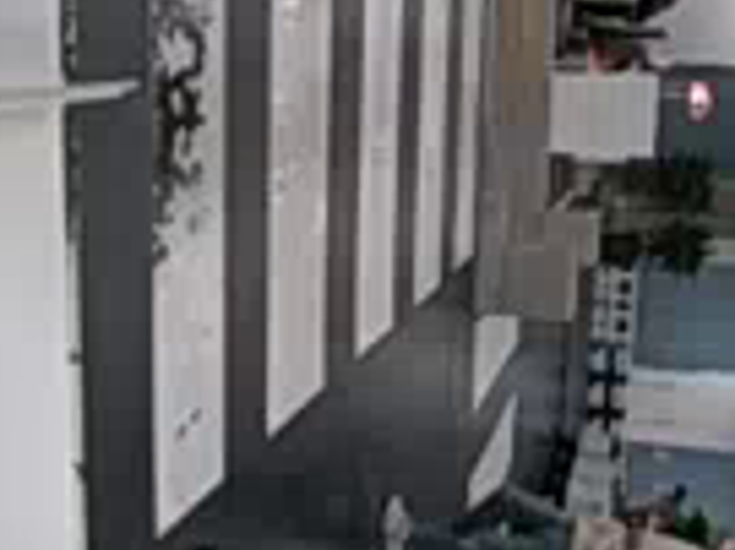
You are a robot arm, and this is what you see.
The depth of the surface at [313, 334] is 3.69 m.
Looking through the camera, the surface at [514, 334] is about 8.42 m away.
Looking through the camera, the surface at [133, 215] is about 2.41 m away.
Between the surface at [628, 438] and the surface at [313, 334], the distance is 10.46 m.
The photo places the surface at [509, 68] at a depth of 6.98 m.
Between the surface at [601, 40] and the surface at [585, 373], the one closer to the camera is the surface at [601, 40].
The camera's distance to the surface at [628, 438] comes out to 13.52 m.
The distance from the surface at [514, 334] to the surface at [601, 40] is 2.88 m.
